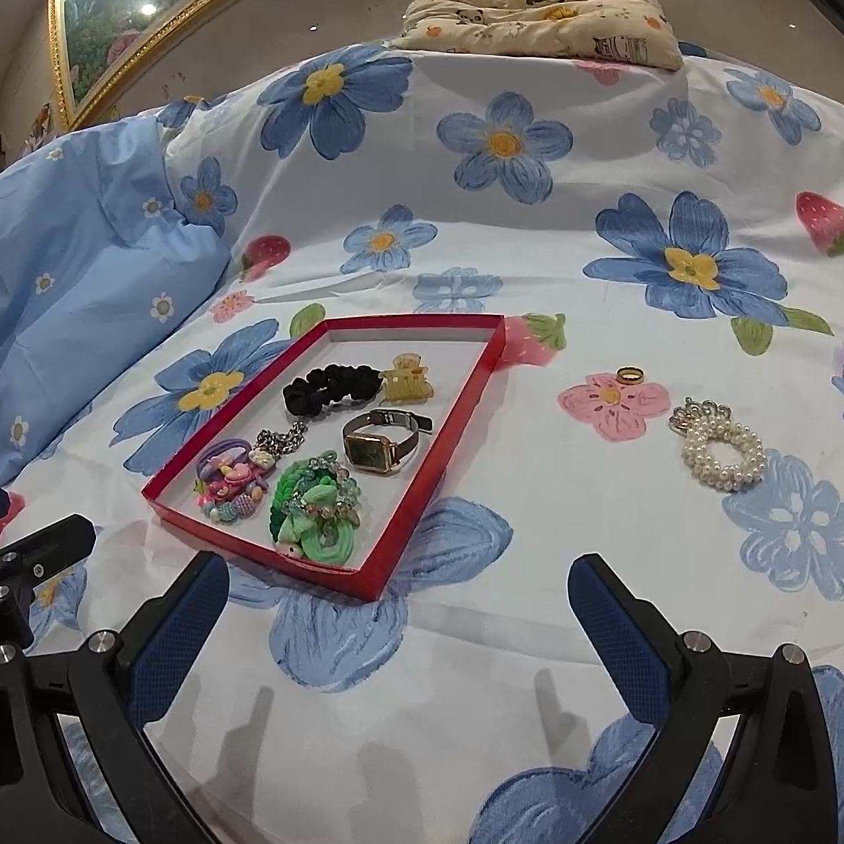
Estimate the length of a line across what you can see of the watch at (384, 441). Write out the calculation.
True span ≈ 5.0 cm
Edges: (343, 441), (418, 441)
Span in pixels = 418 - 343 = 75 px
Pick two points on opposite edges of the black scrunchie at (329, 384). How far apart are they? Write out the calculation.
True span ≈ 8.6 cm
Edges: (284, 401), (379, 373)
Span in pixels = √((379 - 284)² + (401 - 373)²) = 99 px
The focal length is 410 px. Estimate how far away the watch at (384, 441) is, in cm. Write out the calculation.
Depth = focal length × true span / span in pixels = 410 × 5.0 / 75 = 27.3 cm
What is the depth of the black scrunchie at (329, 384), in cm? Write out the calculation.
Depth = focal length × true span / span in pixels = 410 × 8.6 / 99 = 35.6 cm
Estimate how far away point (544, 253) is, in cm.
45.6
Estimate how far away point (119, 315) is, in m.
0.525
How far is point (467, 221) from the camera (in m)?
0.506
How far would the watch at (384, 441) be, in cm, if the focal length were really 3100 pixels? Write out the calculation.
Depth = focal length × true span / span in pixels = 3100 × 5.0 / 75 = 206.7 cm
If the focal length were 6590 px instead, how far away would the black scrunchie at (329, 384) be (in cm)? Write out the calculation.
Depth = focal length × true span / span in pixels = 6590 × 8.6 / 99 = 572.5 cm
